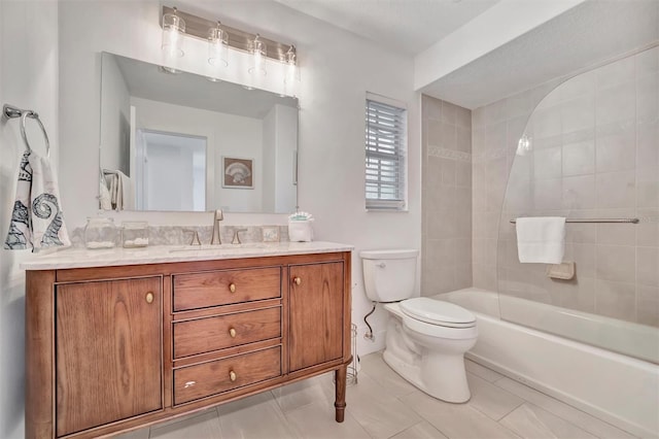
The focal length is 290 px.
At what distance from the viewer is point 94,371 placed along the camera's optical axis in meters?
0.98

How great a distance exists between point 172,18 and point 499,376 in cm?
295

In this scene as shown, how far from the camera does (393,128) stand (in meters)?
2.46

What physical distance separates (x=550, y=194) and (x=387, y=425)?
1.80 m

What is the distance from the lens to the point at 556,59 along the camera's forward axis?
2.03m

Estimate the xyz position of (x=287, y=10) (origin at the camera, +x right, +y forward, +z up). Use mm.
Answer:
(-279, 1917, 1397)

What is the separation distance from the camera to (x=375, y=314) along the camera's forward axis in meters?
2.26

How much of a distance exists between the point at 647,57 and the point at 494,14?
34.7 inches

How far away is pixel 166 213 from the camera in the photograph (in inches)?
61.7

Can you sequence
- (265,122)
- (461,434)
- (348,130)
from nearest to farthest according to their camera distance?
(461,434), (265,122), (348,130)

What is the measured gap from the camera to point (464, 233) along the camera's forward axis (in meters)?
2.88

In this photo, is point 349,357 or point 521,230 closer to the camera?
point 349,357

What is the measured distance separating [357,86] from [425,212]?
1221 mm

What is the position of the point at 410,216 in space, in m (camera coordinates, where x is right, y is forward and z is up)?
(0.70, 2.48, 0.02)

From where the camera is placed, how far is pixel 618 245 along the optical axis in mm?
1748

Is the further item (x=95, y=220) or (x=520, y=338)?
(x=520, y=338)

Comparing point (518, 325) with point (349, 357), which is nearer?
point (349, 357)

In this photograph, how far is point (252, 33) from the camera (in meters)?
1.81

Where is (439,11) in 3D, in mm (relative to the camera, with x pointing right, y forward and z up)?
(747, 1949, 1414)

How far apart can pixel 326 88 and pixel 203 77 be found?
0.83 meters

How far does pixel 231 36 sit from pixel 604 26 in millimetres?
2230

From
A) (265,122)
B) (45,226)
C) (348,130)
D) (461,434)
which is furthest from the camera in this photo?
(348,130)

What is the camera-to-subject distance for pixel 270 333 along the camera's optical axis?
1305mm
